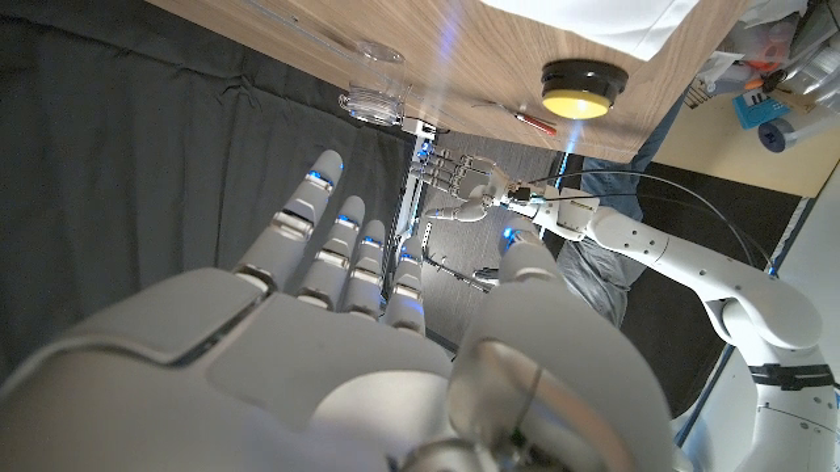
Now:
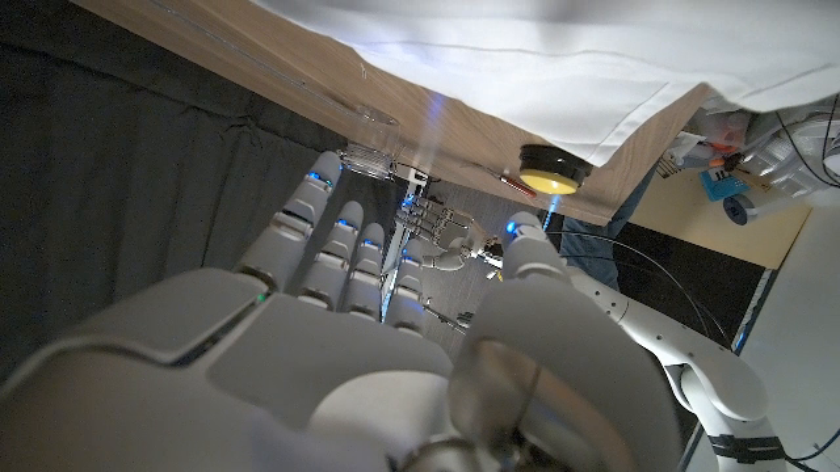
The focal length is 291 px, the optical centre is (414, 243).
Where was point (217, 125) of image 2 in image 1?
[212, 87]
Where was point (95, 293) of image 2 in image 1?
[121, 269]
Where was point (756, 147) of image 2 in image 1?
[802, 61]
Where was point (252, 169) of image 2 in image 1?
[255, 134]
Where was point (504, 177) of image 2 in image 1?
[521, 114]
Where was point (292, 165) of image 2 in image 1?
[294, 128]
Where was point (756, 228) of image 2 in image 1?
[794, 155]
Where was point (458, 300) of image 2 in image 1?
[478, 255]
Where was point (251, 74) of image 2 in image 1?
[239, 18]
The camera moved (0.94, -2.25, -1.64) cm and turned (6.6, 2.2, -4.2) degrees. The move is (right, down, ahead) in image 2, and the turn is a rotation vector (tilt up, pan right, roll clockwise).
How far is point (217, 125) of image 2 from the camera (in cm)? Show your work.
Same point in image 1: (212, 87)
Lens distortion: small, but non-square pixels can throw off triangulation
Depth by eye ≈ 68.3 cm
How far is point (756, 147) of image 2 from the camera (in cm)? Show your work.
Same point in image 1: (802, 61)
Lens distortion: small, but non-square pixels can throw off triangulation
Depth by eye ≈ 127.5 cm
